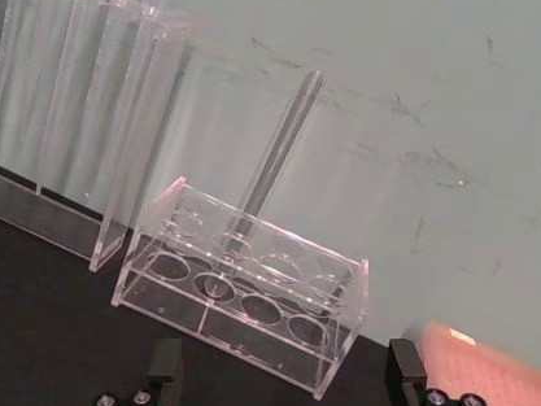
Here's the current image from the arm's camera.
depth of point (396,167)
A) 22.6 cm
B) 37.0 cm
B
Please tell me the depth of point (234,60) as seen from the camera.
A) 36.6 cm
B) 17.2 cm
A
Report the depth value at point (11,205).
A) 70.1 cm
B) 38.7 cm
B
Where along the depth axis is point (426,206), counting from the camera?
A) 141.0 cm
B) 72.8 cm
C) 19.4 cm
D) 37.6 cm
D
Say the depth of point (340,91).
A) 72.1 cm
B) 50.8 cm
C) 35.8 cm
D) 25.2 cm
C
